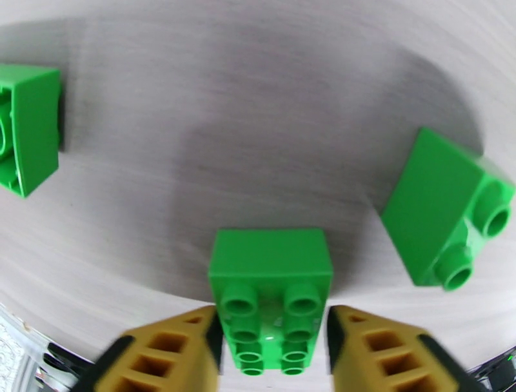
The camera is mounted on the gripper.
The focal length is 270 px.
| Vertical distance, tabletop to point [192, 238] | 0.0 cm |
